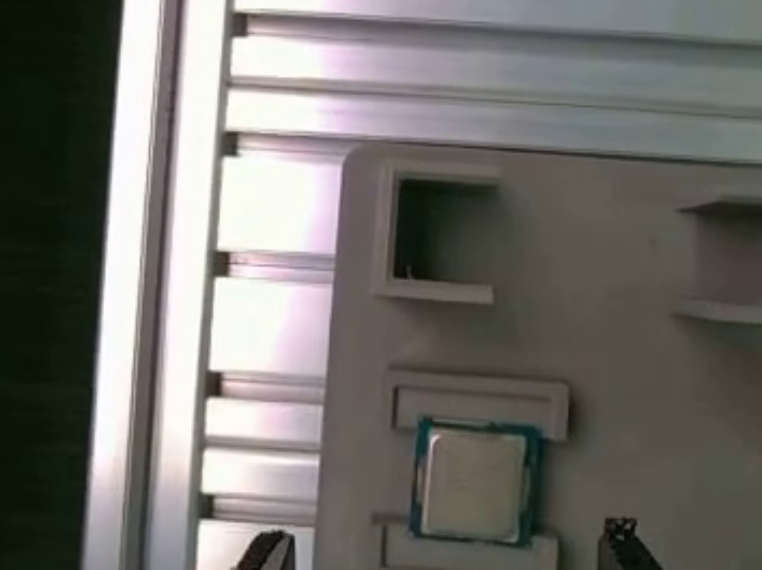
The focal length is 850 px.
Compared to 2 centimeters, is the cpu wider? Yes
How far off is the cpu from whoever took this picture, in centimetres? 25.7 centimeters
